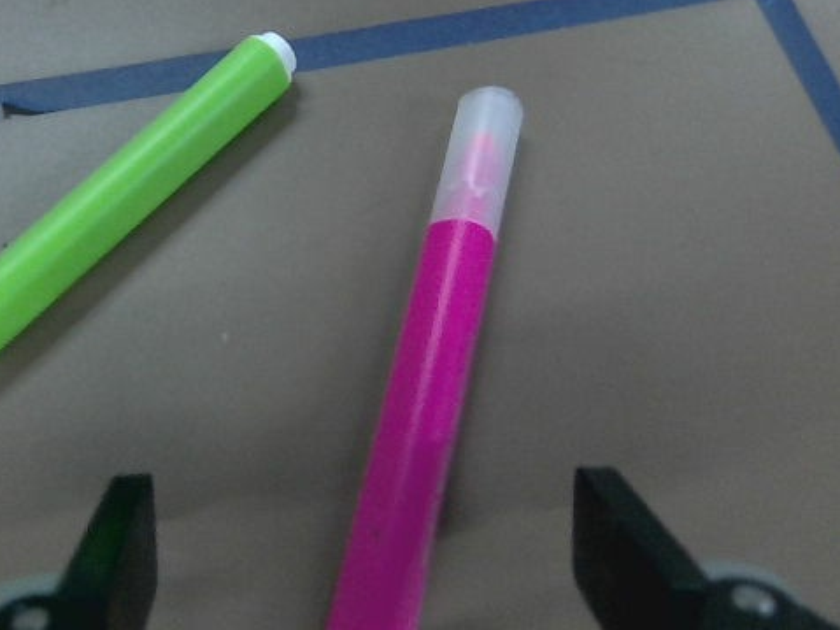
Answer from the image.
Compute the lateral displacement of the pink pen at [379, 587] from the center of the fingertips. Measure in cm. 0.3 cm right
